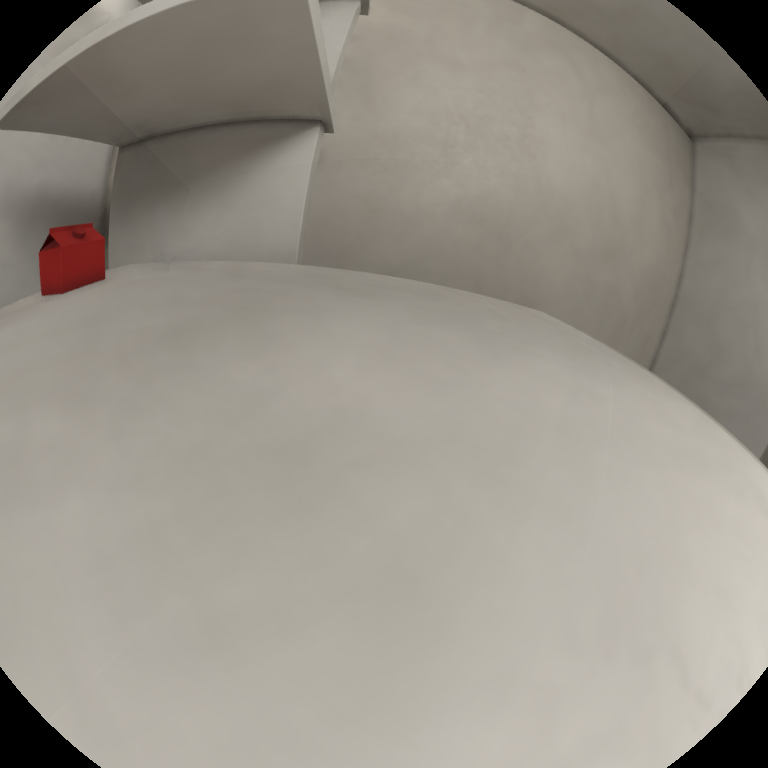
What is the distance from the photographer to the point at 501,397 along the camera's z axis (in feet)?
0.59

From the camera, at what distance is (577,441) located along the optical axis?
0.471 ft

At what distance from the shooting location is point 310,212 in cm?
91.4

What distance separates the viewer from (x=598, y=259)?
1.06m

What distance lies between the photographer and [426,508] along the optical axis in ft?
0.30

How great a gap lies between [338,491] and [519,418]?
0.12 metres

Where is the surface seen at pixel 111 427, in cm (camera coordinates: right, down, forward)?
(-11.9, 1.9, 8.5)

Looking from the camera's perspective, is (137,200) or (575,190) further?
(575,190)

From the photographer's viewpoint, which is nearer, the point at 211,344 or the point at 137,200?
the point at 211,344

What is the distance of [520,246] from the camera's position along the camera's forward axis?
103.1 centimetres

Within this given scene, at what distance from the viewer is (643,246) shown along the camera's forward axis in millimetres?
1020

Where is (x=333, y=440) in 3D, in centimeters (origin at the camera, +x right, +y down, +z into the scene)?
(-2.1, 2.3, 11.4)

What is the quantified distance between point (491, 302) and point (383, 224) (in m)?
0.56

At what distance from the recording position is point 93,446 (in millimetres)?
72

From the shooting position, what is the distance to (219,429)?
0.343ft

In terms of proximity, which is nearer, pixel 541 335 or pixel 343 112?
pixel 541 335

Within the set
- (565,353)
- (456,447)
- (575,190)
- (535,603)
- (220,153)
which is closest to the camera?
(535,603)

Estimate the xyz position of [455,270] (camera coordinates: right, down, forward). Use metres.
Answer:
(0.287, -0.456, 1.069)

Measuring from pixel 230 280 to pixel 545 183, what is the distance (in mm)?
1277

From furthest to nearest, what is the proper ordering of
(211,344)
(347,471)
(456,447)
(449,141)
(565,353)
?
1. (449,141)
2. (565,353)
3. (211,344)
4. (456,447)
5. (347,471)

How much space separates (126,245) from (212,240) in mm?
379

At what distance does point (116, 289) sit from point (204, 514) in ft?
1.56

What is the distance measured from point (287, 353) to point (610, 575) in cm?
20.7
